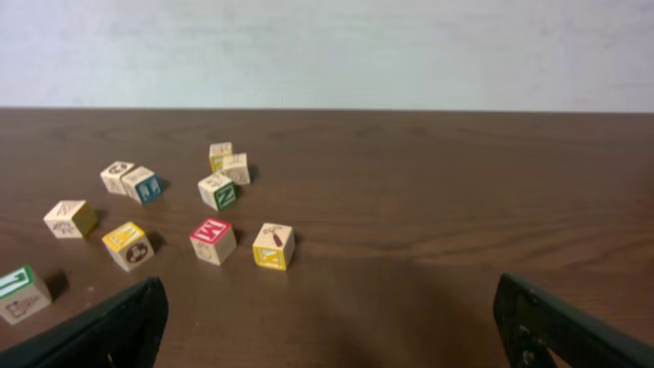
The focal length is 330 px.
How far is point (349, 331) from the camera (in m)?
0.265
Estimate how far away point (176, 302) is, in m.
0.292
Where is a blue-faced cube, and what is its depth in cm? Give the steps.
Pixel: (141, 184)
Opposite edges: (135, 170), (150, 200)
Size in the image = sqrt((150 - 135)^2 + (200 - 170)^2) = 34 px
Real size: about 4.0 cm
Depth = focal length * real size / size in the image = 330 * 4.0 / 34 = 38.8 cm
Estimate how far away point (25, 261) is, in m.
0.336
